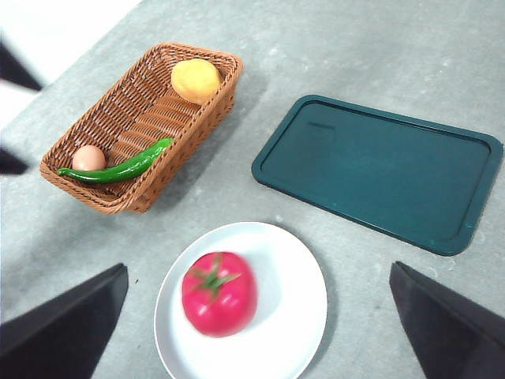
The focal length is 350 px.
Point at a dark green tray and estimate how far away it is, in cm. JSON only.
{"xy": [379, 169], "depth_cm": 43.1}
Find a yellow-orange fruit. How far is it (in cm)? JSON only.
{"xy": [196, 79], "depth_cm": 51.3}
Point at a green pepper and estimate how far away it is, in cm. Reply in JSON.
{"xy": [119, 169], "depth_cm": 49.2}
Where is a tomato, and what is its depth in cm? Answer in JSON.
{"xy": [218, 294], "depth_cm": 33.5}
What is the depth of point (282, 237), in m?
0.40
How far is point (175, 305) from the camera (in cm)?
39.5
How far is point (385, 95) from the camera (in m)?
0.50
